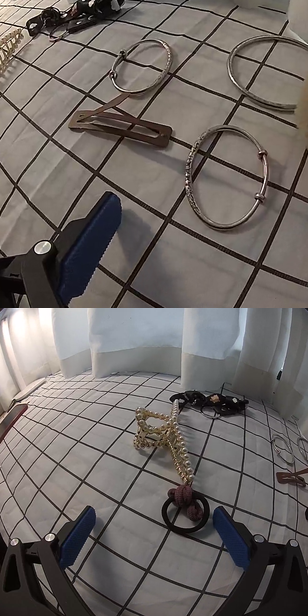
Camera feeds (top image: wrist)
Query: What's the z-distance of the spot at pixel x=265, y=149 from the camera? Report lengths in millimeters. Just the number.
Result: 120
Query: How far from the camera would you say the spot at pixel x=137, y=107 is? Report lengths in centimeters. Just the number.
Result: 15.1
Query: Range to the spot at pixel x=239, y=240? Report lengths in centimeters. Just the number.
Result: 10.4
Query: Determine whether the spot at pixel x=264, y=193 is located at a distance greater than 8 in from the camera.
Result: no
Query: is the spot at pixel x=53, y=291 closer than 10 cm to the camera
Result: yes
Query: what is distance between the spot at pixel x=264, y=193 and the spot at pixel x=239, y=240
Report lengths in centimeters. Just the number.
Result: 2.6
